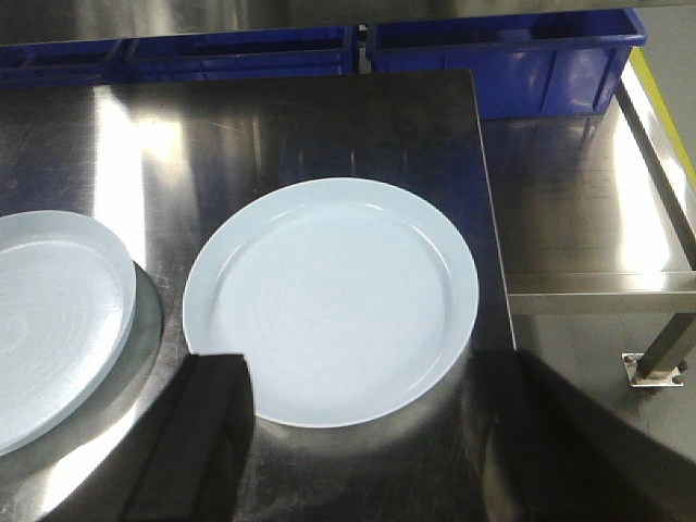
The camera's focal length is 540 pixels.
Tell me the distance from the viewpoint to the spot at pixel 536,186.
97.7 centimetres.

Distance of the spot at pixel 429,410 from the lens?
30.2 centimetres.

Calculate the distance from the spot at pixel 413,211 to the spot at pixel 16,280.
28.6 centimetres.

